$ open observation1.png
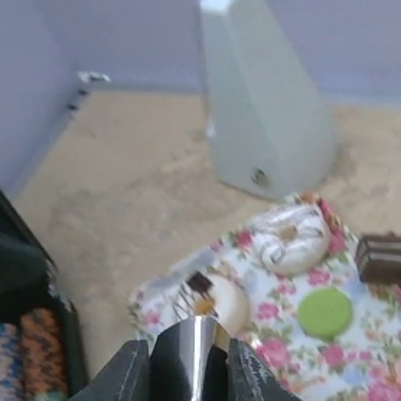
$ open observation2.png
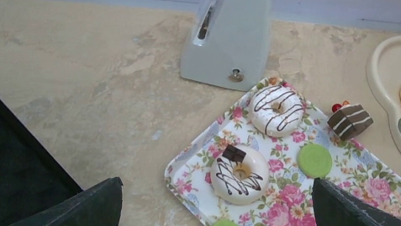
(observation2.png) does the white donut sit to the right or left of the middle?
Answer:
right
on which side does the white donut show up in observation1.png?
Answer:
right
